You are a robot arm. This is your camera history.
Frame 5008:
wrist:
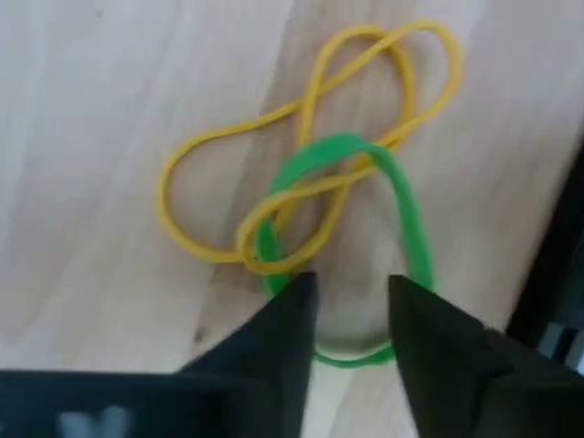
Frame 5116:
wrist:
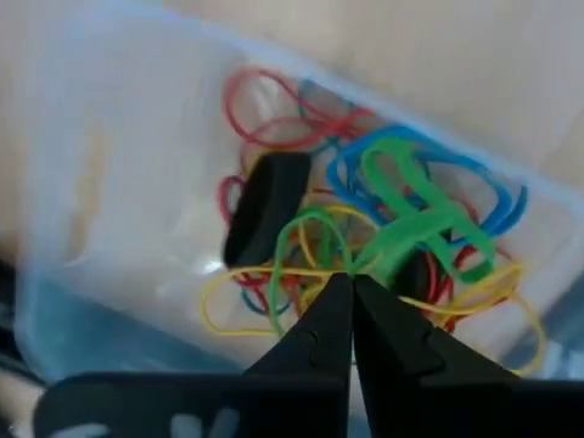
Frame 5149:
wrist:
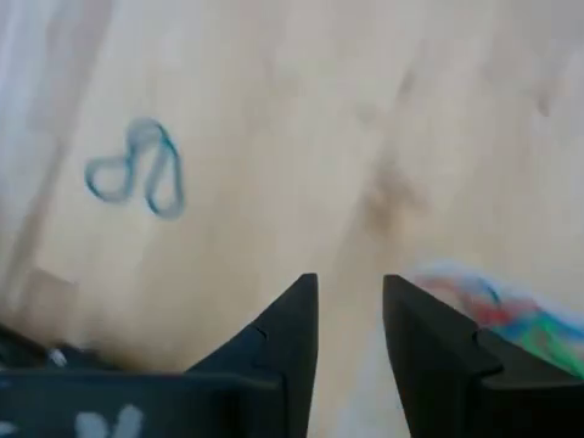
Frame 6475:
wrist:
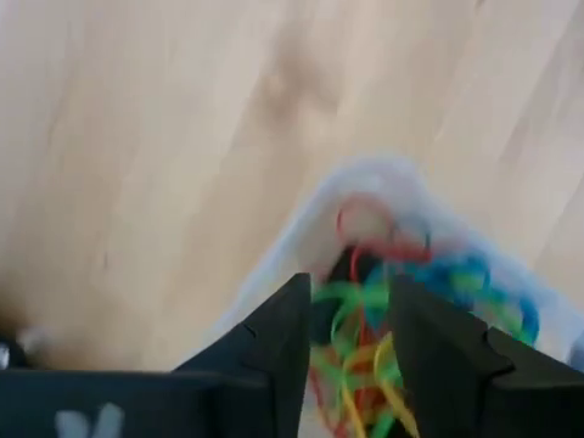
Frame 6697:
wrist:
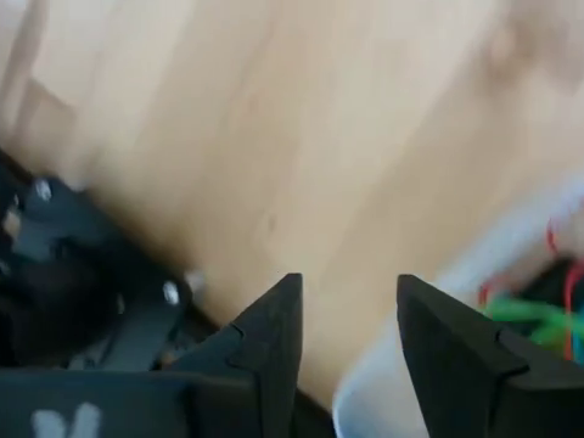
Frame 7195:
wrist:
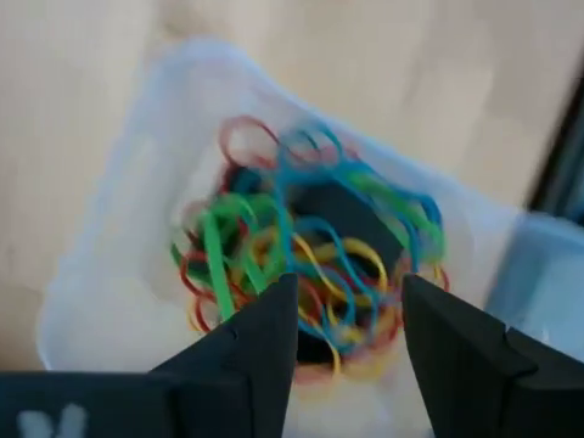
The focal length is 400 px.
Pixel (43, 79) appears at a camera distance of 20.6 centimetres.
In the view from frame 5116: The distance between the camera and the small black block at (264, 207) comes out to 16.5 centimetres.
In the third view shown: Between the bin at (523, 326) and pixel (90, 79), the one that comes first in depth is the bin at (523, 326).
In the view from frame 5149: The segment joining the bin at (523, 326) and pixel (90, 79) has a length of 36.8 centimetres.
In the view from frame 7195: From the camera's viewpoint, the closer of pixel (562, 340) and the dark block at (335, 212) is the dark block at (335, 212).
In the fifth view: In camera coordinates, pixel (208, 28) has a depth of 21.7 centimetres.
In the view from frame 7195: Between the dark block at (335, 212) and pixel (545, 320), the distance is 16.6 centimetres.
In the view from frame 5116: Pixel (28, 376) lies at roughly 25.1 centimetres from the camera.
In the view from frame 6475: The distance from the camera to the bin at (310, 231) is 22.3 centimetres.
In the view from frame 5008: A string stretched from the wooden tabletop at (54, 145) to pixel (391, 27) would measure 7.0 centimetres.
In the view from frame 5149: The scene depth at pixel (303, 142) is 28.2 centimetres.
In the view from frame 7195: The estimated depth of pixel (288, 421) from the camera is 24.2 centimetres.
